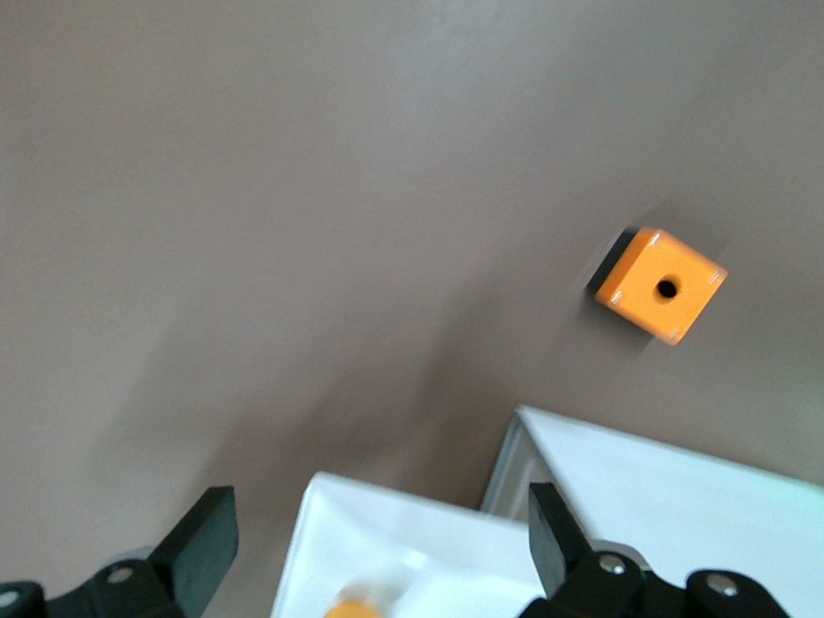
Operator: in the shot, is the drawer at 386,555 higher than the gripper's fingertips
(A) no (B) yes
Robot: A
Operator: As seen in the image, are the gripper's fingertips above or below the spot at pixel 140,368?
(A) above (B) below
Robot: B
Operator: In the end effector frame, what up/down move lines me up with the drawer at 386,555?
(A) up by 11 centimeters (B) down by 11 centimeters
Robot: B
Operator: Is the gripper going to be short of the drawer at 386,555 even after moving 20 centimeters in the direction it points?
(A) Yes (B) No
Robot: B
